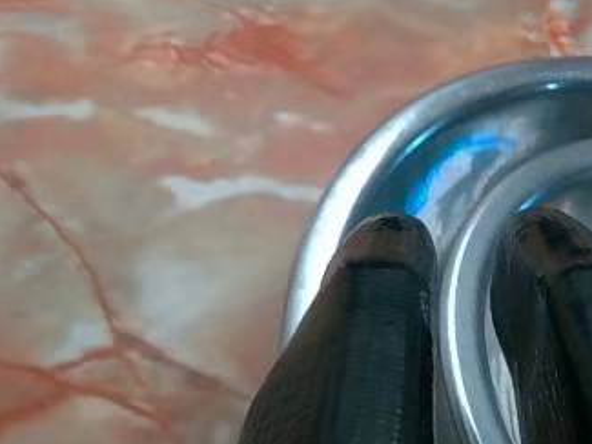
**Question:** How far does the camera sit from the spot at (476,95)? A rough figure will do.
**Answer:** Approximately 17 cm.

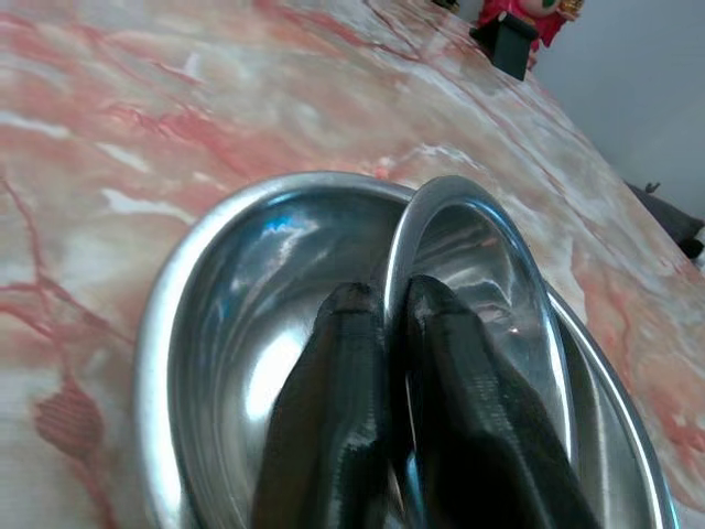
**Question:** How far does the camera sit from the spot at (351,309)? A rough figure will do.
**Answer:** Approximately 8 cm.

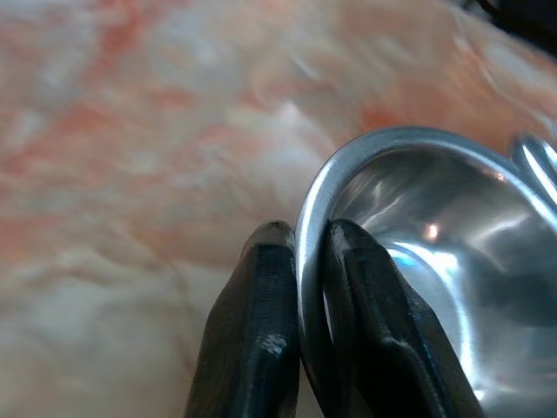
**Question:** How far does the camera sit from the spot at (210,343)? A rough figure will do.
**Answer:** Approximately 6 cm.

